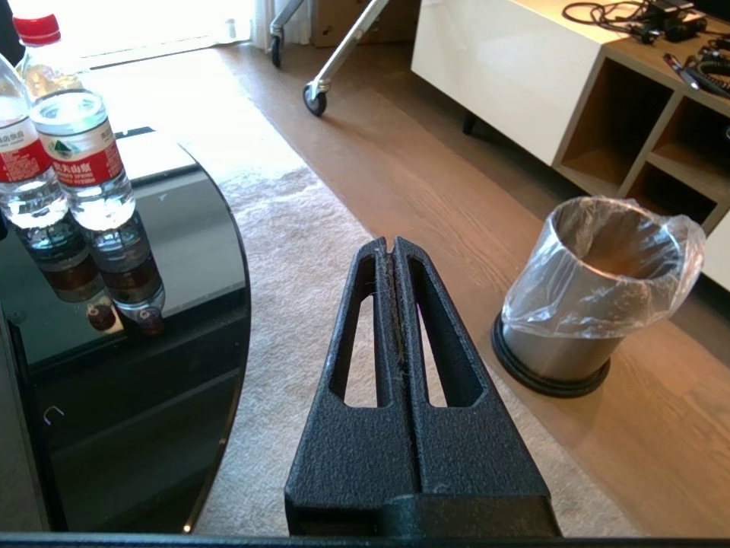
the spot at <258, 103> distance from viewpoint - 1.60 m.
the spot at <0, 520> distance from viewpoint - 0.32 m.
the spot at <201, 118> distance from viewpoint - 1.51 m.
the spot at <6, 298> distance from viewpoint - 0.45 m.
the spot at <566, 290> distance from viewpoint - 0.75 m.
